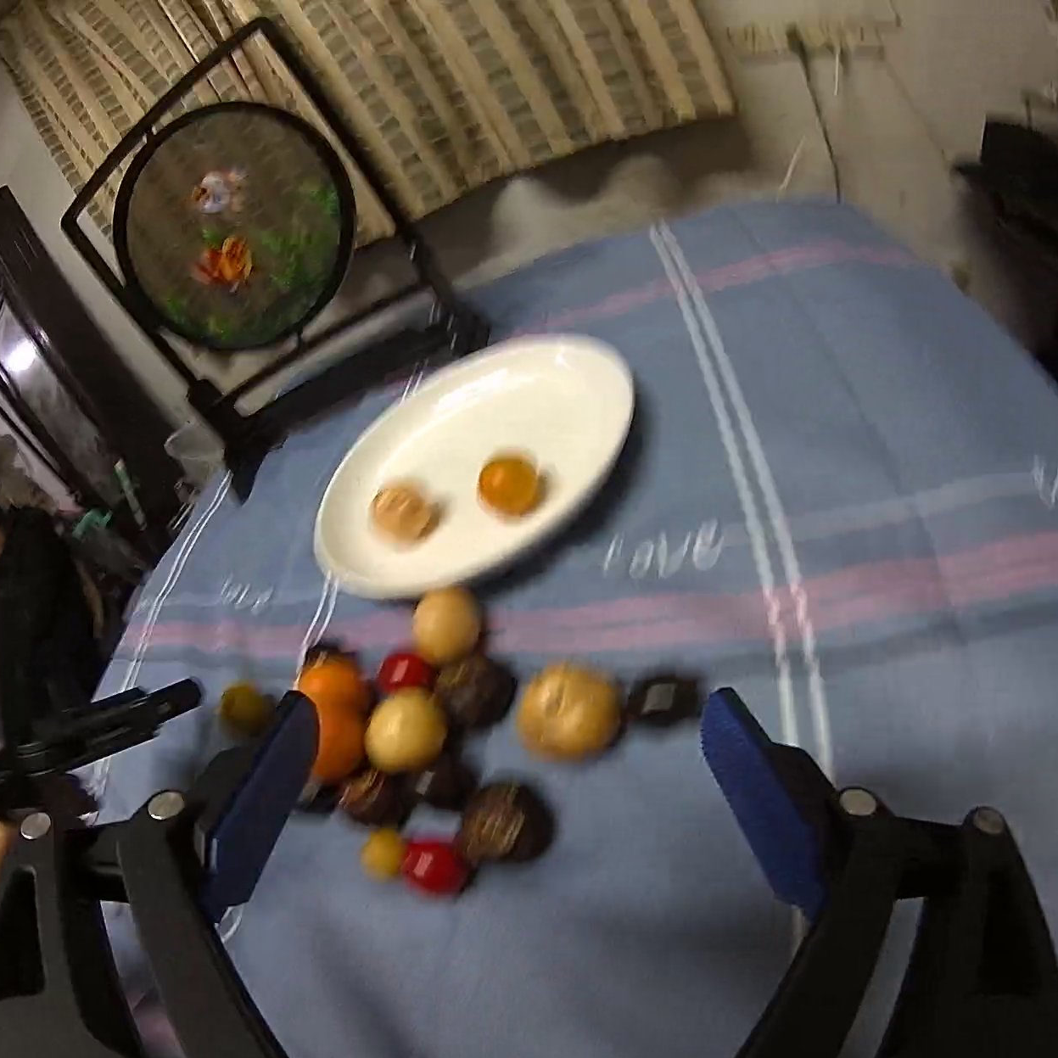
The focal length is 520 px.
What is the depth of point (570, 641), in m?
0.260
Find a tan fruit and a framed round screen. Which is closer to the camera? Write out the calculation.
Tan fruit: pixel (569, 711), depth: about 20.7 cm
Framed round screen: pixel (232, 230), depth: about 40.6 cm
Depths: 20.7 < 40.6
Closer: tan fruit
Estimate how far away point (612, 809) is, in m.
0.196
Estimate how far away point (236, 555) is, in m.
0.493
